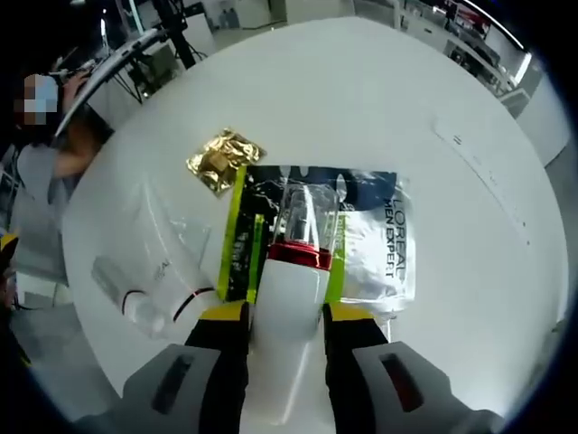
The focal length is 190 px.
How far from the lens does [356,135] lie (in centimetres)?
17.7

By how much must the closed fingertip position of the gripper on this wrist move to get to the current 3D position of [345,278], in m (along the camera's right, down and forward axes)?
(0.033, -0.010, 0.006)

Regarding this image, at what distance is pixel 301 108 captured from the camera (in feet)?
0.639

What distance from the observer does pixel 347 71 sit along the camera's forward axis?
22.0cm

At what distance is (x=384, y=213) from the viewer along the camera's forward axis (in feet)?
0.475

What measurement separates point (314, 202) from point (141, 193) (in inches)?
8.00

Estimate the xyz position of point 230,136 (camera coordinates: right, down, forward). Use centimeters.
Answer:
(-6.0, -8.8, 18.9)

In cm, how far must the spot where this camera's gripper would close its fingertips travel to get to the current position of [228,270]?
6.0

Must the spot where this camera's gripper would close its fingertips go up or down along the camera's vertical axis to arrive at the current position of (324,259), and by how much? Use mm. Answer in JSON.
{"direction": "up", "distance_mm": 33}

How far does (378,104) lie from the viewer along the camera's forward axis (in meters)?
0.192

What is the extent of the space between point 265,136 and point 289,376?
20.2cm

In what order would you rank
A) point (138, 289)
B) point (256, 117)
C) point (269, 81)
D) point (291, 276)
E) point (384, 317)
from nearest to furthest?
point (291, 276), point (384, 317), point (138, 289), point (256, 117), point (269, 81)

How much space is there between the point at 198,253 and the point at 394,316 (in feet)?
0.567

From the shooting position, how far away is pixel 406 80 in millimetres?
213

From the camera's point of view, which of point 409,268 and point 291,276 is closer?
point 291,276

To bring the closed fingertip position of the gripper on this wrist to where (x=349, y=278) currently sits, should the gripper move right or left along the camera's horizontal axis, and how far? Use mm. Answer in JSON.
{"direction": "right", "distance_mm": 36}

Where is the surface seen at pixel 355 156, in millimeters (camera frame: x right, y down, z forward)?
(67, -59, 169)

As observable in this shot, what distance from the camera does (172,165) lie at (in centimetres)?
18.7

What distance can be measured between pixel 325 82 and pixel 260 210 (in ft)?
0.664

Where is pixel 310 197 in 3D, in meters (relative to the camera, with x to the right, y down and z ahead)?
(0.015, -0.012, 0.114)

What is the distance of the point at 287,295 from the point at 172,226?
0.137 meters

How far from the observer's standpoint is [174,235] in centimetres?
15.9

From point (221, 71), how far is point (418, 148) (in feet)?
1.073

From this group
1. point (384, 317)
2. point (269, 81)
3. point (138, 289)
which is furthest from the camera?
point (269, 81)

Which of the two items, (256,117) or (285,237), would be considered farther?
(256,117)

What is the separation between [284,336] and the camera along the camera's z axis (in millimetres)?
81
